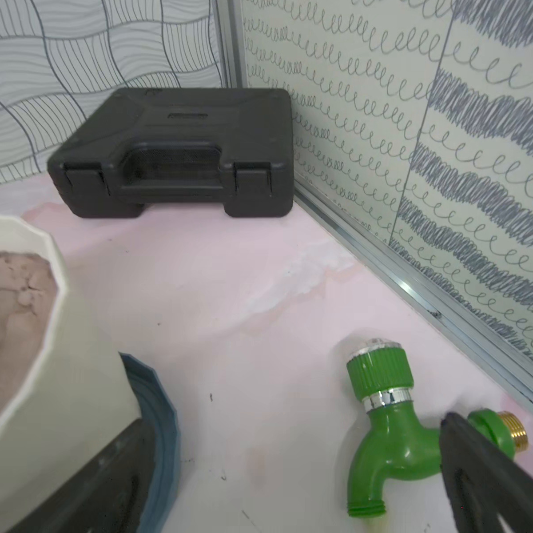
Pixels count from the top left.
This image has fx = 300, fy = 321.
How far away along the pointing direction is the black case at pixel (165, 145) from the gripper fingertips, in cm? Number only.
25.1
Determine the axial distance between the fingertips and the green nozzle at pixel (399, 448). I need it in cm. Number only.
4.1
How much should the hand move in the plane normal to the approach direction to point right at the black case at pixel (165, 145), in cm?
left by 13.0; up by 5.1
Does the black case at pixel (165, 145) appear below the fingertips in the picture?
no
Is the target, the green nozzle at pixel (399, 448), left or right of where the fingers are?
right
